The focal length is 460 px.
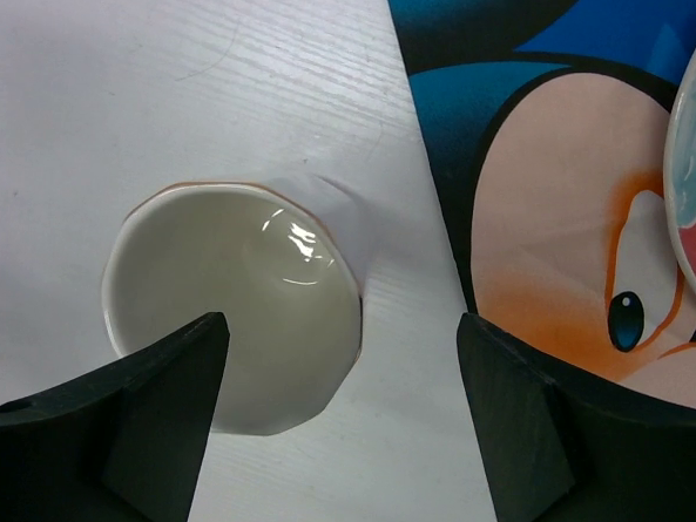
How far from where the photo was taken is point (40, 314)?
0.917 ft

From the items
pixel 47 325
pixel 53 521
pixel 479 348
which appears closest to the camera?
pixel 53 521

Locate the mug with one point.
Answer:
(232,319)

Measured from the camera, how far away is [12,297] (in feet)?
0.915

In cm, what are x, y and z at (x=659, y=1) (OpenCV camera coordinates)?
(13.4, -11.2, 19.9)

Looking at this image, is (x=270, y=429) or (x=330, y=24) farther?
(x=330, y=24)

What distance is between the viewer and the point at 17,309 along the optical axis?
0.281 m

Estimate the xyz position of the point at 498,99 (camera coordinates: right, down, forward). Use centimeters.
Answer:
(7.1, -7.6, 21.7)

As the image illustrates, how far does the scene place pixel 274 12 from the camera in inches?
8.67

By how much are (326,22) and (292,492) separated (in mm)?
269

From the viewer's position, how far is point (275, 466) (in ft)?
0.937

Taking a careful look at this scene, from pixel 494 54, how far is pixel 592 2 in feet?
0.148

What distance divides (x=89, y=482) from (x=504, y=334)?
0.097 metres

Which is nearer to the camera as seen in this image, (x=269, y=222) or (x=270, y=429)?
(x=270, y=429)

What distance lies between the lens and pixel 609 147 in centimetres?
21.6

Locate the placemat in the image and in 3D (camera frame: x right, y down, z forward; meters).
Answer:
(521, 120), at (0.082, -0.067, 0.218)

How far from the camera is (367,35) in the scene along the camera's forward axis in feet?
0.714

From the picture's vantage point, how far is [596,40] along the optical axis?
0.206 meters

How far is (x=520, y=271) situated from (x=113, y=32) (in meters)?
0.241
